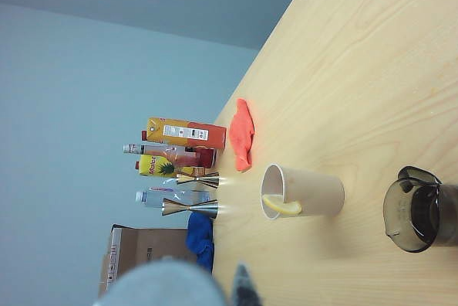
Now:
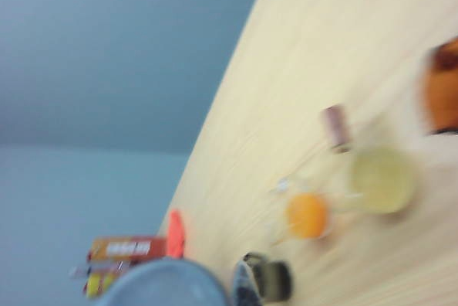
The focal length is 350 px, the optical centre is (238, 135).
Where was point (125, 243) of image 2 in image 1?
[181, 128]
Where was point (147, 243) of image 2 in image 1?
[205, 131]
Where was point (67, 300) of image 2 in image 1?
[116, 172]
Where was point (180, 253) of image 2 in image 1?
[248, 148]
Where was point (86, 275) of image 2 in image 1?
[139, 154]
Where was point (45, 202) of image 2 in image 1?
[95, 76]
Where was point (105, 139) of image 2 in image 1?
[157, 16]
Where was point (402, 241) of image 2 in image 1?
out of view
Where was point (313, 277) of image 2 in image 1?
out of view
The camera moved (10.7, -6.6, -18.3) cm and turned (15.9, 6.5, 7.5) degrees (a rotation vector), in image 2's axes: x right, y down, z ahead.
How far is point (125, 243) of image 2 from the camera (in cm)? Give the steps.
Match in image 1: (181, 128)
Lens distortion: small
With the camera's turn undone = (181, 128) rotated by (-15.9, -6.5, -7.5) degrees = (142, 239)
Shift in x = 142 - 125 = 17 px
Pixels from centre = 142 - 238 = -96 px
Depth = (focal length * move right - pixels from centre * move ahead) / shift = (350 * 10.7 - (-96) * (-18.3)) / 17 = (3745 - 1756.8) / 17 = 1988.2 / 17 = 117.0 cm
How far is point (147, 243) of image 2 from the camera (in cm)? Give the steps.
Match in image 1: (205, 131)
Lens distortion: small
With the camera's turn undone = (205, 131) rotated by (-15.9, -6.5, -7.5) degrees = (168, 238)
Shift in x = 168 - 147 = 21 px
Pixels from centre = 168 - 238 = -70 px
Depth = (focal length * move right - pixels from centre * move ahead) / shift = (350 * 10.7 - (-70) * (-18.3)) / 21 = (3745 - 1281) / 21 = 2464 / 21 = 117.3 cm
